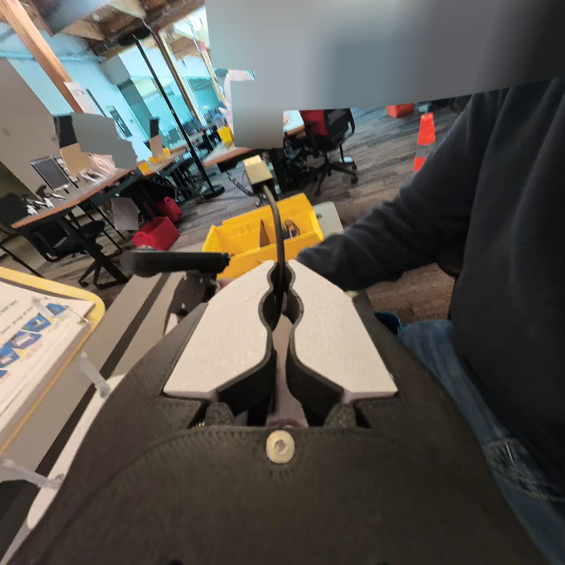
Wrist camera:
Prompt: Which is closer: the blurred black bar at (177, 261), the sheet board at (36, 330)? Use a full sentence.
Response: For the blurred black bar at (177, 261) versus the sheet board at (36, 330), closer to the camera is the blurred black bar.

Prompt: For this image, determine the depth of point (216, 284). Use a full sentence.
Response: From the viewpoint of this photo, point (216, 284) is 12 inches away.

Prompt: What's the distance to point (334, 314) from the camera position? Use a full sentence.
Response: From where the picture was taken, point (334, 314) is about 3 inches away.

